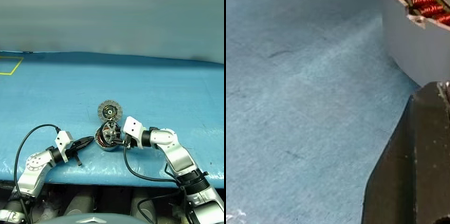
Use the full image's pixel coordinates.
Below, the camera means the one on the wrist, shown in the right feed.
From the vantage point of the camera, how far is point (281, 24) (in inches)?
6.50

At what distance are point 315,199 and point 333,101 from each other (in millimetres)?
34

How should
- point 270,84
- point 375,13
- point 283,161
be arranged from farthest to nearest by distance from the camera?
point 375,13
point 270,84
point 283,161

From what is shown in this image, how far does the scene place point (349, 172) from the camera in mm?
113

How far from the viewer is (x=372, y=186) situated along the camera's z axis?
0.071 meters

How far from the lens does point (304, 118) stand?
12.9 centimetres

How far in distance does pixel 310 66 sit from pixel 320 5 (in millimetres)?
39

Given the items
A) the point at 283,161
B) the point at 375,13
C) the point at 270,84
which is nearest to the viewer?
the point at 283,161

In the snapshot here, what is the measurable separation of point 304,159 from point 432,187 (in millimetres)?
59

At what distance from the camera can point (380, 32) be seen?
156 millimetres

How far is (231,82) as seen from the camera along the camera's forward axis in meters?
0.143

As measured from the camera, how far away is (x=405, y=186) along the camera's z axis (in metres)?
0.068

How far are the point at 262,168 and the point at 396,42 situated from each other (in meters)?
0.051

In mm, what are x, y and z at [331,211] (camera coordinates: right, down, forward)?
(-1, 24, 106)

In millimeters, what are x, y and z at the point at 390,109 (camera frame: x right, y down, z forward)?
(16, -1, 128)

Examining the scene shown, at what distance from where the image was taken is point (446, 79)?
0.110m

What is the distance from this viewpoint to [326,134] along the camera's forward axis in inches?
4.86

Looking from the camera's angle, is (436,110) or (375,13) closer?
(436,110)

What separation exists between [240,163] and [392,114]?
44 mm

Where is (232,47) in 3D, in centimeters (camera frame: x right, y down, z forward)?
(-3.7, -2.4, 15.8)

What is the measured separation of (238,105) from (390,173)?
3.00 inches
